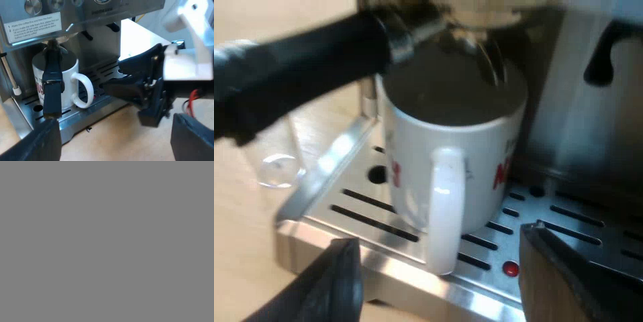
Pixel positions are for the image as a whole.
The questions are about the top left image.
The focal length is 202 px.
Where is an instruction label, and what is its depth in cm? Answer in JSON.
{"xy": [33, 26], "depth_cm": 24.6}
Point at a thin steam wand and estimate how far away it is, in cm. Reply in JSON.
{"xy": [9, 70], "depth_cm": 35.6}
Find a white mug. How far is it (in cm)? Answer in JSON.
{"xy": [69, 80], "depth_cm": 35.8}
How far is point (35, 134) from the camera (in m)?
0.095
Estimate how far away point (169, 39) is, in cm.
148.8
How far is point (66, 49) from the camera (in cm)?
37.6
